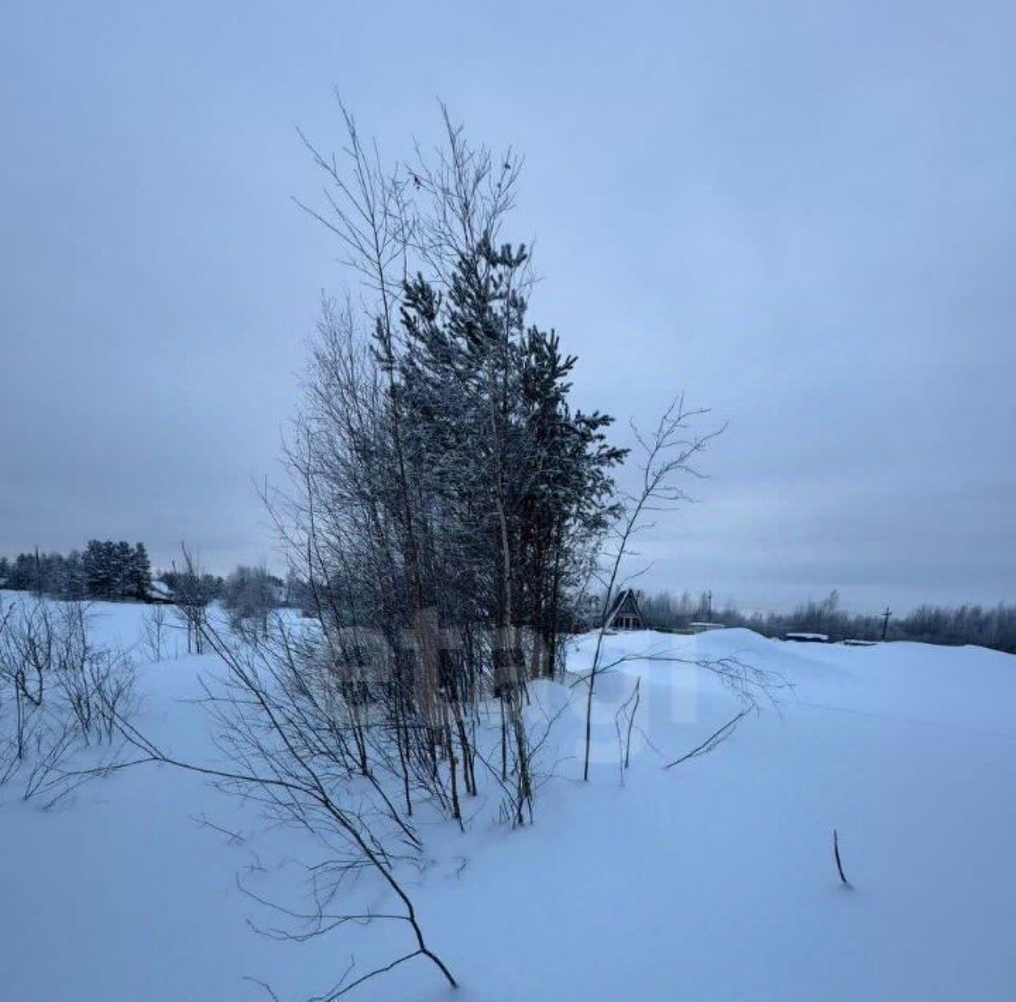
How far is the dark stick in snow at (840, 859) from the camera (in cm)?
294.5
